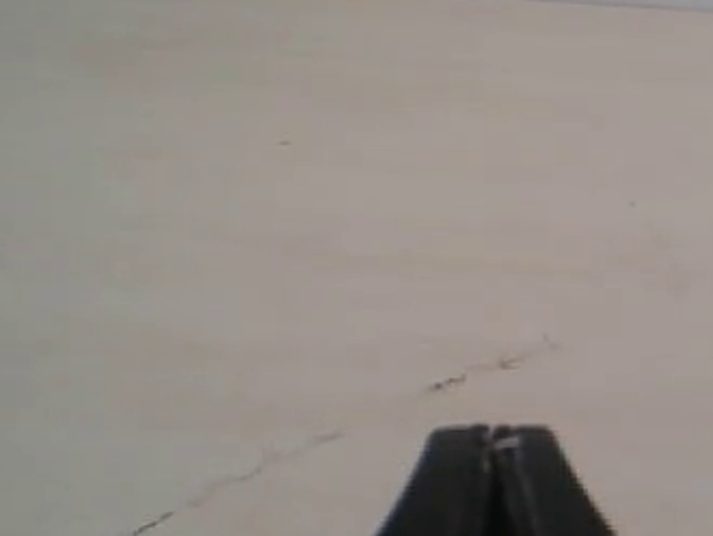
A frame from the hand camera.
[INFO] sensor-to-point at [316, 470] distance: 35 centimetres
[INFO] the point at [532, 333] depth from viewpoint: 40 centimetres
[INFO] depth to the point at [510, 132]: 52 centimetres
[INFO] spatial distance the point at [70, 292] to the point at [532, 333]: 18 centimetres
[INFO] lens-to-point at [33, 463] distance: 36 centimetres
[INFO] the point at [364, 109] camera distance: 53 centimetres
